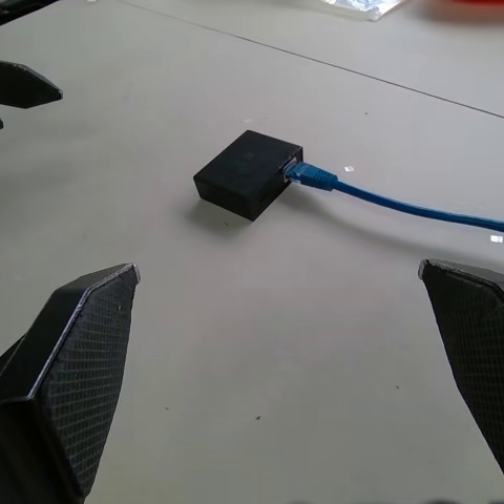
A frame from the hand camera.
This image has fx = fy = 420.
- How much is the width of the small black box?
- Approximately 5.8 cm.
- Estimate depth: the small black box.
- Maybe 24.8 cm.
